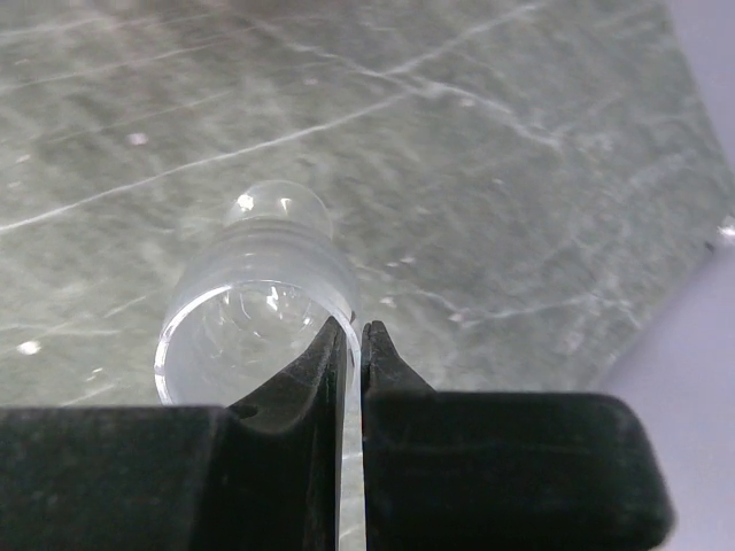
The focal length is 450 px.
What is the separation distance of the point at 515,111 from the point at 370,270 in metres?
0.20

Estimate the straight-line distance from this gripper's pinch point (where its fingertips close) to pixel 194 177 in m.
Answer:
0.23

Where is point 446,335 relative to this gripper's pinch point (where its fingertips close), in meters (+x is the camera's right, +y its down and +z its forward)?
(0.069, 0.043, 0.278)

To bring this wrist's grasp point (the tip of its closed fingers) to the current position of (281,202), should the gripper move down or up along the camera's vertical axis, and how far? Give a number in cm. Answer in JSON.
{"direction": "up", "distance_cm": 7.1}

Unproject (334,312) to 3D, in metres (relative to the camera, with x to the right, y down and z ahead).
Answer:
(-0.013, 0.012, 0.139)

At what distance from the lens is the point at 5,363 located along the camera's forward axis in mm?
299

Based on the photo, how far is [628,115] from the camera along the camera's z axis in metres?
0.47

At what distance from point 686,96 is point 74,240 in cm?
60.8

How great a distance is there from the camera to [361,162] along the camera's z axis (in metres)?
0.37

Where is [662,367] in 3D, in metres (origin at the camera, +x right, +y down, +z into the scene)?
(0.335, 0.112, 0.524)

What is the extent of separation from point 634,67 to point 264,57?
1.241ft

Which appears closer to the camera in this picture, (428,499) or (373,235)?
(428,499)

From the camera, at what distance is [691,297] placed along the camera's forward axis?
22.18 inches

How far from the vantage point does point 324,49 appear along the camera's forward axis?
1.129 ft

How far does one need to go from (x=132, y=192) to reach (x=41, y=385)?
0.15 meters

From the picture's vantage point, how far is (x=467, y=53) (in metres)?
0.39

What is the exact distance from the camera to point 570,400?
0.04 metres

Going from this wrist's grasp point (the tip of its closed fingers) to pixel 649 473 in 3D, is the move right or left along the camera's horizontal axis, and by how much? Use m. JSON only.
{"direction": "right", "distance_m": 0.023}

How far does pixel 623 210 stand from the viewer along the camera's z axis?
0.49m

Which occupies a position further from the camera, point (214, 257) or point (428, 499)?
point (214, 257)

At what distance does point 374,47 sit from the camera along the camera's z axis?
35.9 cm

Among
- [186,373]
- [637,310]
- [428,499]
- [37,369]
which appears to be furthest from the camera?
[637,310]

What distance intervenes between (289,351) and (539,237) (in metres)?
0.34

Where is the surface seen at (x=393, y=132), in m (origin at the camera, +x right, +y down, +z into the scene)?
(0.014, -0.116, 0.376)

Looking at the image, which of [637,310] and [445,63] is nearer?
[445,63]

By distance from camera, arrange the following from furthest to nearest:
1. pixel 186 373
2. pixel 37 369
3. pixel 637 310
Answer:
pixel 637 310 → pixel 37 369 → pixel 186 373

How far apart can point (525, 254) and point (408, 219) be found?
13.4 cm
